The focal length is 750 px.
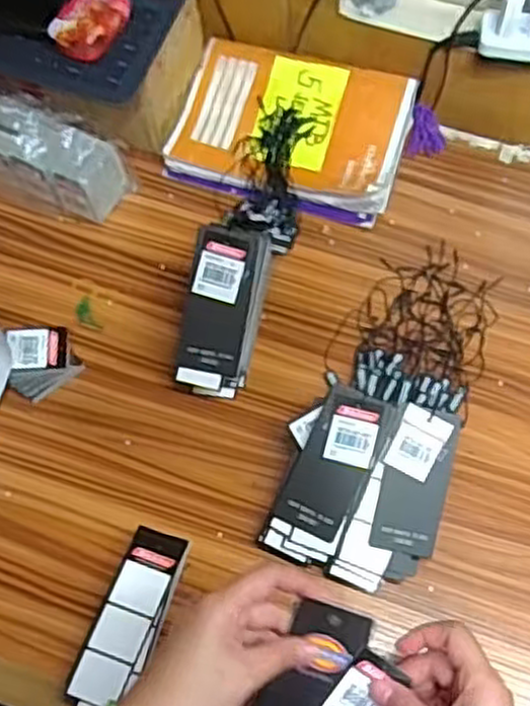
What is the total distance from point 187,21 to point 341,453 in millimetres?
411

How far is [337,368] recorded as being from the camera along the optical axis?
0.634 metres

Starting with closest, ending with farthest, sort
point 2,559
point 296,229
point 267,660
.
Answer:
point 267,660 < point 2,559 < point 296,229

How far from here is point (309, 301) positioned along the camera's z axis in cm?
66.4

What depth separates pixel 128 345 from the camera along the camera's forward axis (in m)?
0.654

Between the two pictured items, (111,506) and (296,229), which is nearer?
(111,506)

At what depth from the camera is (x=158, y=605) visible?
514 mm

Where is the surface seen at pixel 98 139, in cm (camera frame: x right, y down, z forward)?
(-13.6, -17.2, 67.3)

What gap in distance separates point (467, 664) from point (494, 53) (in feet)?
1.698

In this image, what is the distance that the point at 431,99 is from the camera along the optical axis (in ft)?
2.436

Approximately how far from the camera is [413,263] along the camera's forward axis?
0.677 meters

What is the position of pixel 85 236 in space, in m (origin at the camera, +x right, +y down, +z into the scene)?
(-0.158, -0.098, 0.709)

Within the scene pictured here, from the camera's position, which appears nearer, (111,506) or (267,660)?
(267,660)

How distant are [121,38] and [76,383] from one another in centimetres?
28.1

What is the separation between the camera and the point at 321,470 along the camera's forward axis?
0.546 meters

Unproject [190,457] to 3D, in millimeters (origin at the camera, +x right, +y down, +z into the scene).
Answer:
(-59, 87, 603)

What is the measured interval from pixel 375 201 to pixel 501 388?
0.205 meters

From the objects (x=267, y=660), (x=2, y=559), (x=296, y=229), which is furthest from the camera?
(x=296, y=229)

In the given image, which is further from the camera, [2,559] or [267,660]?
[2,559]

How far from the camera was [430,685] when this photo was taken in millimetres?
435

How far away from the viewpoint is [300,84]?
0.746m

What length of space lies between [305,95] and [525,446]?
1.272 ft

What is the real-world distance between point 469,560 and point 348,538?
98 mm
